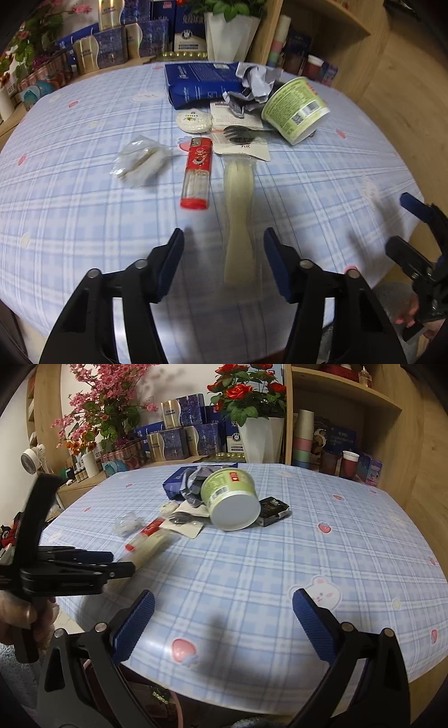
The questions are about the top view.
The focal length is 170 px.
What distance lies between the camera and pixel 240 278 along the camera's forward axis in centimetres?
11.1

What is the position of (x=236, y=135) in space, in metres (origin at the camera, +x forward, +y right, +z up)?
(0.188, 0.015, 0.057)

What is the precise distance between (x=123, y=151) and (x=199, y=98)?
121 millimetres

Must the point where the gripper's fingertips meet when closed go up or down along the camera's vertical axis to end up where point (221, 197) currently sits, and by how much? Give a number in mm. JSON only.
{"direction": "up", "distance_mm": 25}

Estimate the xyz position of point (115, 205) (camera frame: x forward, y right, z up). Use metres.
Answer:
(0.135, -0.098, -0.018)

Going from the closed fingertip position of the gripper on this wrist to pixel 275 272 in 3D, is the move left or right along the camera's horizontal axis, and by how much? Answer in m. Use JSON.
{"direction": "right", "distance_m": 0.030}

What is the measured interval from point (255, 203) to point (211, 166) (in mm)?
56

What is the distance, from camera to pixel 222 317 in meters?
0.10

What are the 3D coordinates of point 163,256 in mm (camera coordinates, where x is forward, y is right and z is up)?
(82, -31, -38)

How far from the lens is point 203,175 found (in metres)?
0.16

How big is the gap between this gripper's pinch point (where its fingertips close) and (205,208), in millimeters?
27

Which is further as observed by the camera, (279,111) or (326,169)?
(326,169)

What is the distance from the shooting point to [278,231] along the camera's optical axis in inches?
5.70

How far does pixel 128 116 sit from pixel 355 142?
1.377 ft

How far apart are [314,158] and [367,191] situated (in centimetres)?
10.8

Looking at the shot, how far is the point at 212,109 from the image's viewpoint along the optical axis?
21.5cm

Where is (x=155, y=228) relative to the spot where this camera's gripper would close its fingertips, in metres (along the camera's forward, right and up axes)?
(0.000, -0.055, 0.000)

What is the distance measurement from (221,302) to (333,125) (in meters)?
0.36

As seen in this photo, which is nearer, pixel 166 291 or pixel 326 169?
pixel 166 291

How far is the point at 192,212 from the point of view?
14.4 centimetres

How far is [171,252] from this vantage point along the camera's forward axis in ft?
0.29

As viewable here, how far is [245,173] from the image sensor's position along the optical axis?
15.4cm

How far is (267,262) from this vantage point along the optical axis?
0.13 meters

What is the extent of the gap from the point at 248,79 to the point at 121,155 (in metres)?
0.16

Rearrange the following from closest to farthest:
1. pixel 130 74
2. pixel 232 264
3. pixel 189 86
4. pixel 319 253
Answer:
pixel 232 264 < pixel 319 253 < pixel 189 86 < pixel 130 74

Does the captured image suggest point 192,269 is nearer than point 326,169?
Yes

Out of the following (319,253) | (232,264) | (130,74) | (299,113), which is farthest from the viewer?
(130,74)
